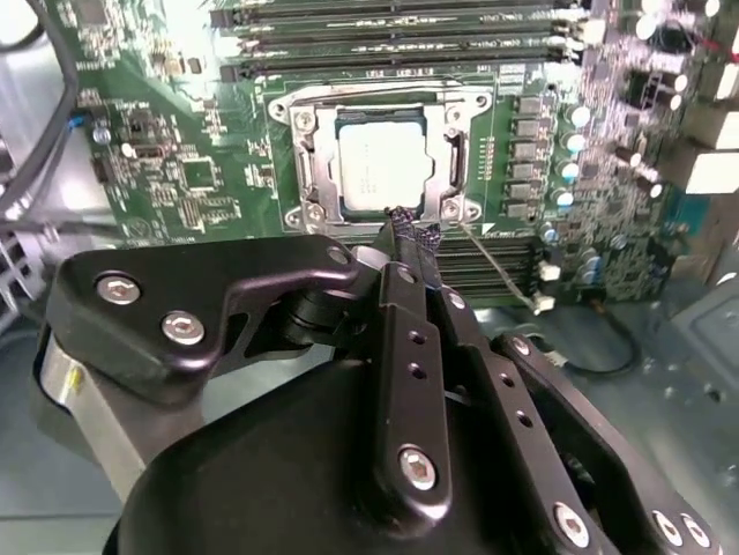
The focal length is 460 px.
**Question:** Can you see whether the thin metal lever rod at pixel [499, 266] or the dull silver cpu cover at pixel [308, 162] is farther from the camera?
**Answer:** The thin metal lever rod.

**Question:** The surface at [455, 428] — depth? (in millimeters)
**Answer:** 83 mm.

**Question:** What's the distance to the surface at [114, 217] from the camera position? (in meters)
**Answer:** 0.243 m.

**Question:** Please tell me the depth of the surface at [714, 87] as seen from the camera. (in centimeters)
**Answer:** 19.6 cm.

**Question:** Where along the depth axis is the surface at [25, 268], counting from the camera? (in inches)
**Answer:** 10.2 in.

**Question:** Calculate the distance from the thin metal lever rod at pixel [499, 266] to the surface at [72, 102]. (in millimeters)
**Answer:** 219 mm.

